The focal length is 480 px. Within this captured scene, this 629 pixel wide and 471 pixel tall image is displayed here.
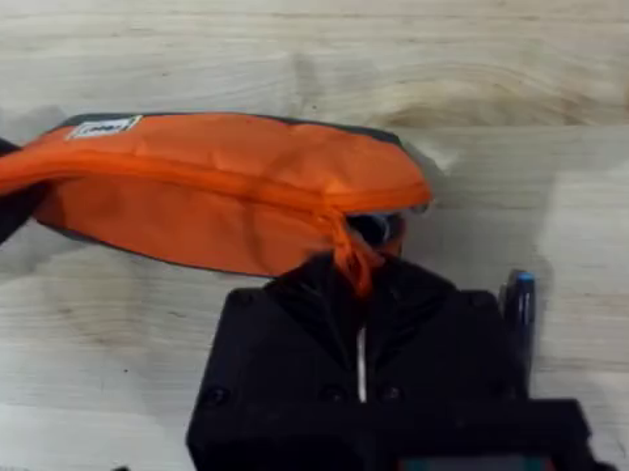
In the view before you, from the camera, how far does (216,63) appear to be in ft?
0.941

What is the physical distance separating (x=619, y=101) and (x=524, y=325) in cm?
13.0

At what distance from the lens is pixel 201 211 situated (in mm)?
239

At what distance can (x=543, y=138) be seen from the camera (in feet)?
0.823

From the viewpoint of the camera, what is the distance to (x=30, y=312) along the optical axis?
1.097 feet

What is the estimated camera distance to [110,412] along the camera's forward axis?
1.082ft

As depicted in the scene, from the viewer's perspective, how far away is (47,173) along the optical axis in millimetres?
226

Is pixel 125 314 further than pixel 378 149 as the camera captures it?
Yes

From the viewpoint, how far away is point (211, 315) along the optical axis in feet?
1.003

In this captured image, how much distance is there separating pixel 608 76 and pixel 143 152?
0.236 m

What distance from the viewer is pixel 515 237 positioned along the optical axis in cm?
26.0

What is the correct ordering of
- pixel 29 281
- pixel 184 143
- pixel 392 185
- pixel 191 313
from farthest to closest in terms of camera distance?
pixel 29 281
pixel 191 313
pixel 184 143
pixel 392 185

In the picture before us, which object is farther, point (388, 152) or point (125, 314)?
point (125, 314)

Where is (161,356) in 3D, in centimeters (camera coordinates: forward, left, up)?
(31.7, 9.7, -7.7)

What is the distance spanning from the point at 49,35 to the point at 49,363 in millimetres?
210

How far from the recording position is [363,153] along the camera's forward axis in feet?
0.686

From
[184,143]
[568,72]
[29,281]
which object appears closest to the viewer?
[184,143]

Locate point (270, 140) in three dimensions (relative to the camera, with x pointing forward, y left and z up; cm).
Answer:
(21.8, 1.9, 4.3)

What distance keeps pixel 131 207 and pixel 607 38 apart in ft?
0.861

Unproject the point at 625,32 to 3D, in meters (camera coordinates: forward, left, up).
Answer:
(0.236, -0.163, 0.107)

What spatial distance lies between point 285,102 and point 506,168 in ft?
0.431

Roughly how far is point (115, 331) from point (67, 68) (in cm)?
16.8
